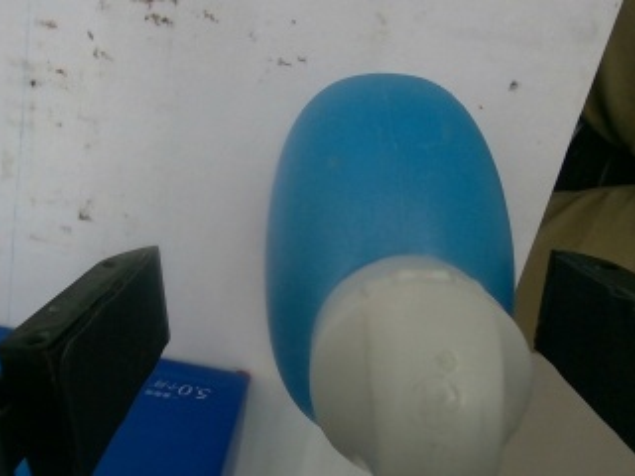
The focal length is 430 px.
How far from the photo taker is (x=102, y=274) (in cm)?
7.8

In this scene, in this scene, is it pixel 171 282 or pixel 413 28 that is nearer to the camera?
pixel 413 28

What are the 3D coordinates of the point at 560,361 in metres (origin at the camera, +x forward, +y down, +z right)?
(0.091, 0.026, 0.051)

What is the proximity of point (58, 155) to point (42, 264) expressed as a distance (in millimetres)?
67

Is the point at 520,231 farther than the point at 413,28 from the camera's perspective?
Yes

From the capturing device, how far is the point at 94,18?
22.2 cm

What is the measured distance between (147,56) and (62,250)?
12.4 cm

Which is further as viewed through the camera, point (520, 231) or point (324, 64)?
point (520, 231)

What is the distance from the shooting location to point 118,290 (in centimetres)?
7.4

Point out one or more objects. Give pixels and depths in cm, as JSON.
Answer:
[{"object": "cap", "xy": [423, 361], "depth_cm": 5.6}]

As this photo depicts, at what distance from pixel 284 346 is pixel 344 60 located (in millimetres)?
184

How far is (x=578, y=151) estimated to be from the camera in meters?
0.45

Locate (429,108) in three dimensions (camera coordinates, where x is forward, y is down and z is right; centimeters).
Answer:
(8.8, -2.6, 2.3)

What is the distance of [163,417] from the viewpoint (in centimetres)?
21.7

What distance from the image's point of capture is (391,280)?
6.3cm

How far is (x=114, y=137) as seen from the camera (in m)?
0.24

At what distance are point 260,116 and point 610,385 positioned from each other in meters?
0.20

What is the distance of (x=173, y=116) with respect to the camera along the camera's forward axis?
234mm
